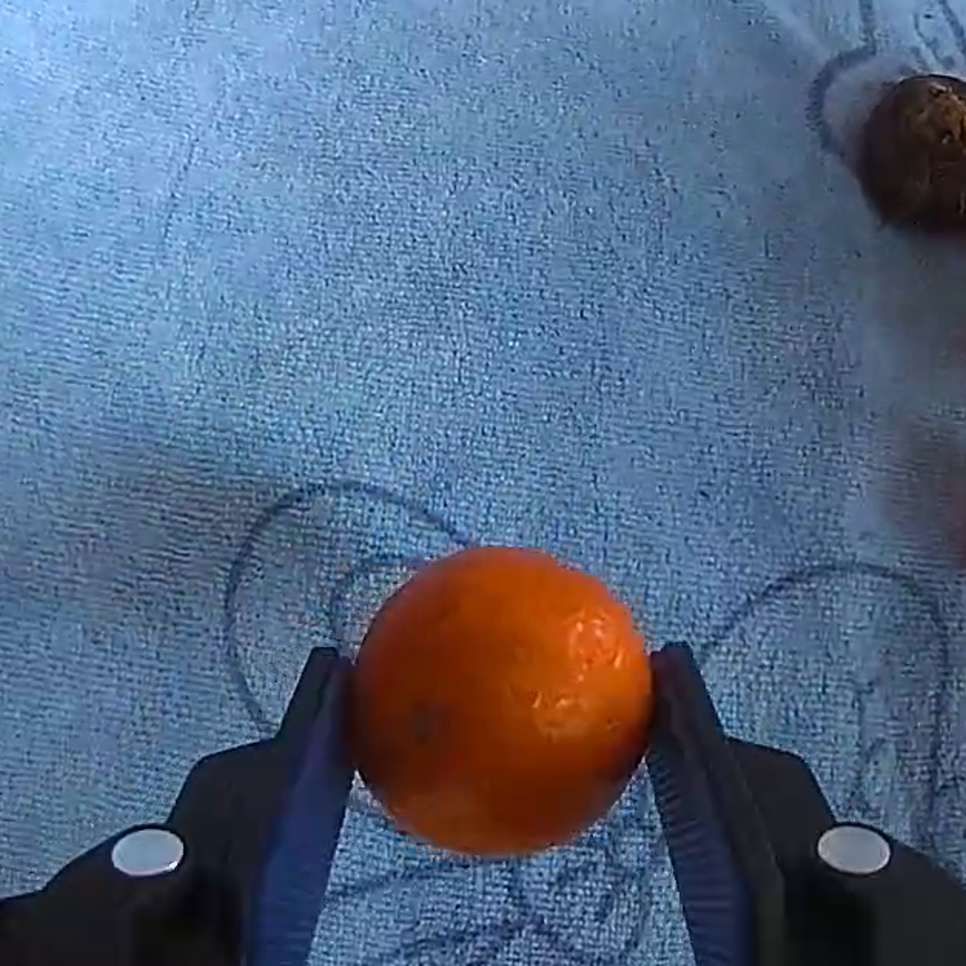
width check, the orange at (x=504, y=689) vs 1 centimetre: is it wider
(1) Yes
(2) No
(1)
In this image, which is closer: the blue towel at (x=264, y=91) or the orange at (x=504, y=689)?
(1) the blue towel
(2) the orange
(2)
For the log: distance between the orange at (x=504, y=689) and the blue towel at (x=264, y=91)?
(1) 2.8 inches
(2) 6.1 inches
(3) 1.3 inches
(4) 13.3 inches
(2)
